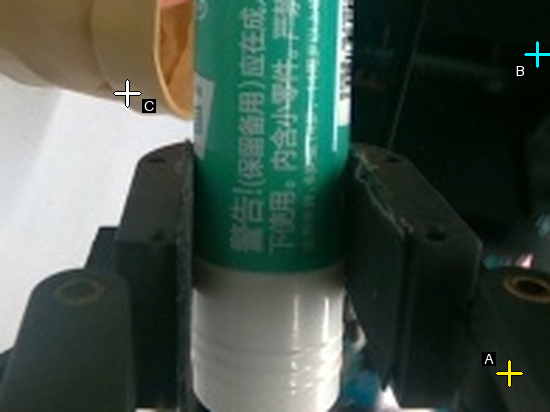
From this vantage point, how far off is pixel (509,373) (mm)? 63
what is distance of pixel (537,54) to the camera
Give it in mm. 1743
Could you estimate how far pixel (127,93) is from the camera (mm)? 162
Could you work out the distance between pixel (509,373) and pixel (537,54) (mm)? 1872
